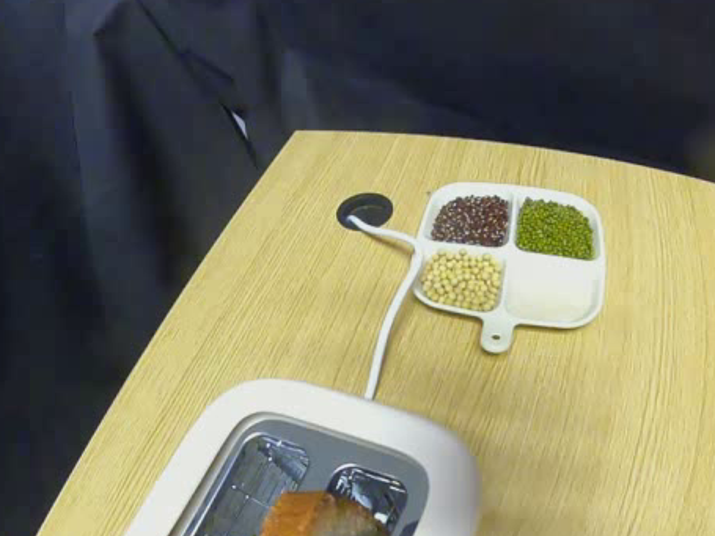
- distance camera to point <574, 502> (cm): 28.3
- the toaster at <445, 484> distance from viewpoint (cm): 15.7
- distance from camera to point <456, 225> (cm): 45.5
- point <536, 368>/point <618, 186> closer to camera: point <536, 368>
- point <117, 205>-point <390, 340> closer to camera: point <390, 340>
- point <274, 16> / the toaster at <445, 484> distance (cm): 73.7
